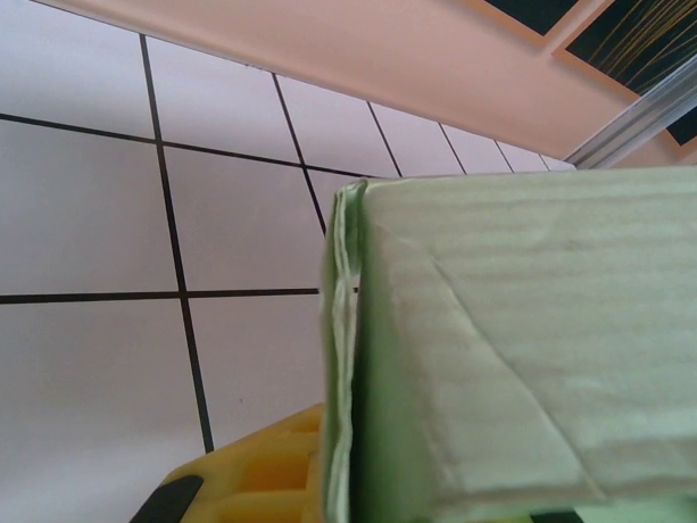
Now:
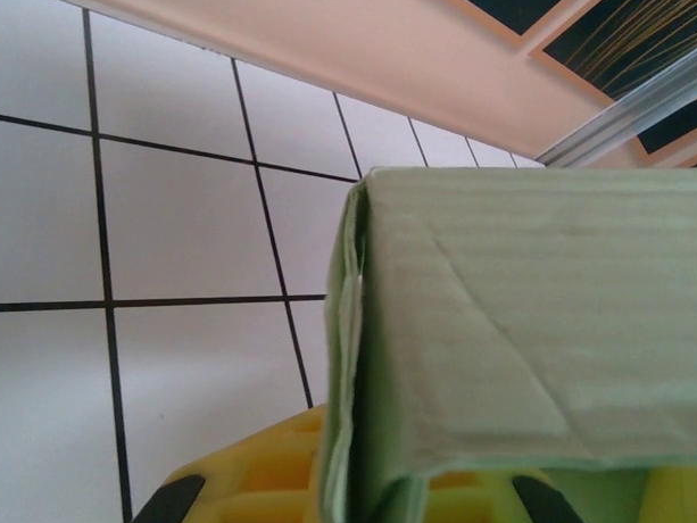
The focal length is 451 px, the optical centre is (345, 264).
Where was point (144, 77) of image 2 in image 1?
[197, 92]
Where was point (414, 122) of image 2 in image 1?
[445, 127]
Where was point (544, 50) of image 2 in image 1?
[566, 49]
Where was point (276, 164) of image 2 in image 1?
[323, 167]
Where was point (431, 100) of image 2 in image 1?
[459, 106]
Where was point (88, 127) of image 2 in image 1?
[151, 136]
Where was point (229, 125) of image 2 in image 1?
[276, 133]
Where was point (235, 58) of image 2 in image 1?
[276, 73]
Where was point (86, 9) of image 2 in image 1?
[143, 34]
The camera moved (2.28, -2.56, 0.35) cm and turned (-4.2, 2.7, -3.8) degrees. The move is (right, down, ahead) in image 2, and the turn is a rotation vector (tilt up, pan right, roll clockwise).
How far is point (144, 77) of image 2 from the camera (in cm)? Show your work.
Same point in image 1: (197, 92)
Lens distortion: small
Corrected for the turn = (197, 92) rotated by (4.2, -2.7, 3.8) degrees = (181, 39)
Shift in y = 39 - 77 = -38 px
Pixels from centre = 39 - 264 = -225 px
Depth = (focal length * move down - pixels from centre * move ahead) / shift = (451 * (-2.56) - (-225) * 0.35) / (-38) = (-1154.56 - (-78.75)) / (-38) = -1075.81 / (-38) = 28.3 cm
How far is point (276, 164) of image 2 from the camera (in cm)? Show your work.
Same point in image 1: (323, 167)
Lens distortion: small
Corrected for the turn = (323, 167) rotated by (4.2, -2.7, 3.8) degrees = (309, 129)
Shift in y = 129 - 164 = -35 px
Pixels from centre = 129 - 264 = -135 px
Depth = (focal length * move down - pixels from centre * move ahead) / shift = (451 * (-2.56) - (-135) * 0.35) / (-35) = (-1154.56 - (-47.25)) / (-35) = -1107.31 / (-35) = 31.6 cm
